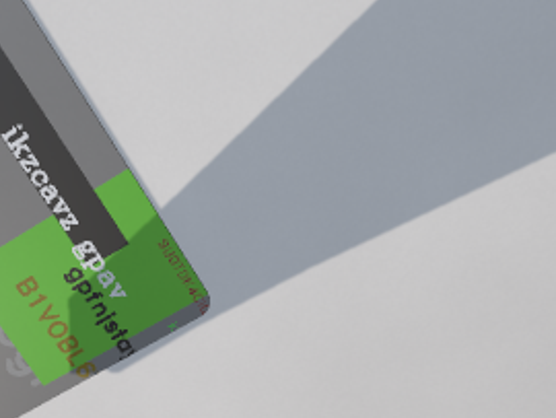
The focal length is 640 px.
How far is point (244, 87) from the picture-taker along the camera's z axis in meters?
0.109

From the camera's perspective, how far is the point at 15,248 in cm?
10.9

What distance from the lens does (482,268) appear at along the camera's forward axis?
0.395 ft

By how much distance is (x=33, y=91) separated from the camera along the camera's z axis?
0.342 ft

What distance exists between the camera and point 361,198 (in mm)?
115

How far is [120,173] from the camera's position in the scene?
109mm
